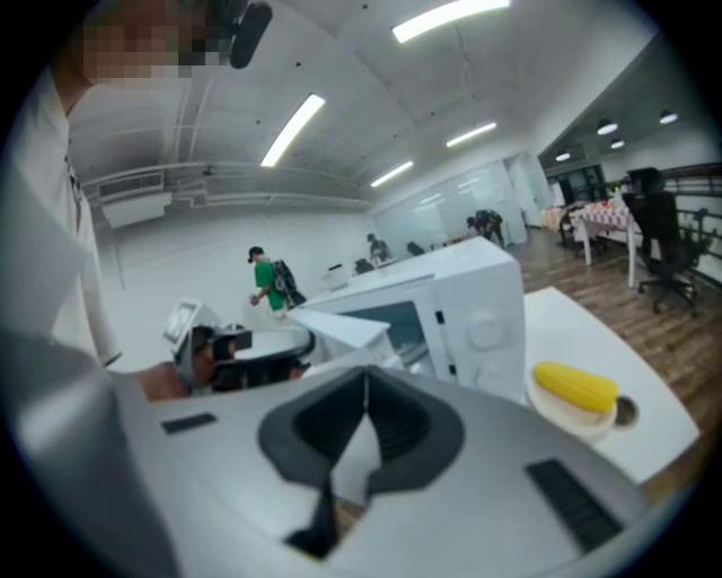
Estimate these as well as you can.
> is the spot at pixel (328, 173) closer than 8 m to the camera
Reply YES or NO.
YES.
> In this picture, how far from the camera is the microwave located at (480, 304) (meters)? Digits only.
0.17
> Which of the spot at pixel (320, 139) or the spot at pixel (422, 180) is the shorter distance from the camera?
spot at pixel (320, 139)
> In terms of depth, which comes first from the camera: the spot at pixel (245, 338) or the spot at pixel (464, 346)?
spot at pixel (245, 338)
